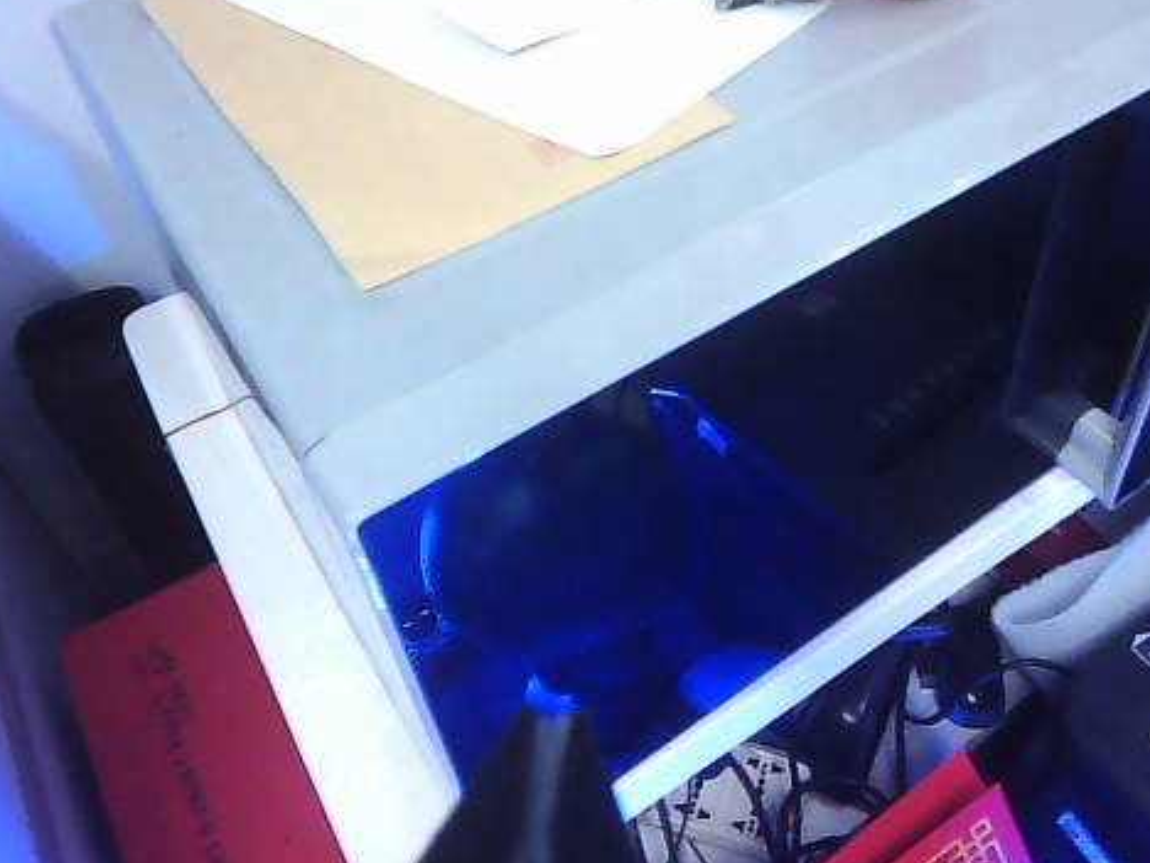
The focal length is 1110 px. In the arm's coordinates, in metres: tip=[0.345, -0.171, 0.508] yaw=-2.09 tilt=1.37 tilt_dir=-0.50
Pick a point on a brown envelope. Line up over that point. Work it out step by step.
Brown envelope: at (401, 175)
Where the gripper would land: below the picture
Offset right in the picture ≈ -0.093 m
Offset up in the picture ≈ 0.262 m
Picture right, in the arm's axes = (cos(yaw), sin(yaw)) = (cos(-2.09), sin(-2.09)) = (-0.496, -0.868)
Picture up, in the arm's axes = (-sin(yaw), cos(yaw)) = (0.868, -0.496)
Move = offset right * picture right + offset up * picture up = -0.093 * (-0.496, -0.868) + 0.262 * (0.868, -0.496) = (0.274, -0.049) m
Goal = tip + move = (0.345, -0.171) + (0.274, -0.049) = (0.619, -0.220) m
Length of the move = sqrt(0.274^2 + (-0.049)^2) = 0.278 m
Lined up already (within 0.02 m)? 0.278 >= 0.02, so no
